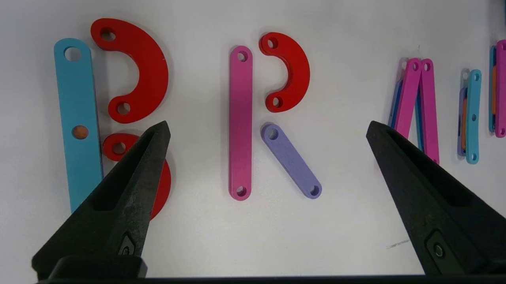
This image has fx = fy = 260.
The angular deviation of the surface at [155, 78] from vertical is 90 degrees.
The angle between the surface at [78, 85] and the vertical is 90 degrees.
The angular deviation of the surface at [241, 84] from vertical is 87 degrees.
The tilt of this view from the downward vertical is 22 degrees.
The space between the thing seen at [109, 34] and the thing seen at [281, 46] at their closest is 79 mm.
